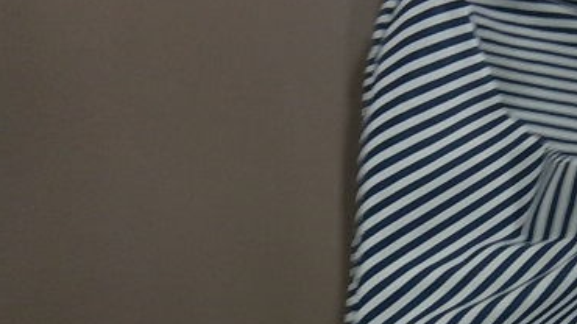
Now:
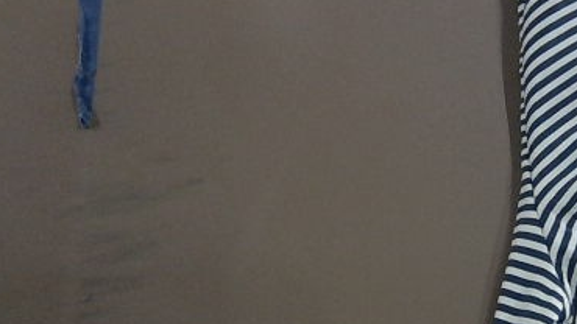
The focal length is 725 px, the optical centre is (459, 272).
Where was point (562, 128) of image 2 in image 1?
[400, 260]
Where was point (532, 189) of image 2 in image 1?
out of view
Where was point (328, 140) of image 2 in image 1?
[110, 263]
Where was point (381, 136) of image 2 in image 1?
[177, 259]
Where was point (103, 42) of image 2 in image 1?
out of view
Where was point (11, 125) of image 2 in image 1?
out of view
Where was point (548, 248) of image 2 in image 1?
out of view
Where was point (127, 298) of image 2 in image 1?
out of view
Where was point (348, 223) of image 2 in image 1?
out of view
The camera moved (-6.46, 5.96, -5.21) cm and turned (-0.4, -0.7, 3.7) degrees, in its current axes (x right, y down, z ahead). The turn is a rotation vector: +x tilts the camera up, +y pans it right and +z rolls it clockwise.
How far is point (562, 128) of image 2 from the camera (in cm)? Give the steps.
In image 1: (400, 260)
Lens distortion: small
With the camera's turn undone = (400, 260) rotated by (0.4, 0.7, -3.7) degrees = (408, 258)
Parallax in x = 408 − 562 = -154 px
Pixels from centre = 408 − 459 = -51 px
Depth = (focal length × move right − pixels from centre × move ahead) ÷ parallax = (725 × (-6.46) − (-51) × (-5.21)) ÷ (-154) = (-4683.5 − 265.71) ÷ (-154) = -4949.21 ÷ (-154) = 32.1 cm
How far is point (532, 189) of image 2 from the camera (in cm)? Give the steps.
In image 1: out of view, so can't triangulate
Depth by eye ≈ 31.5 cm
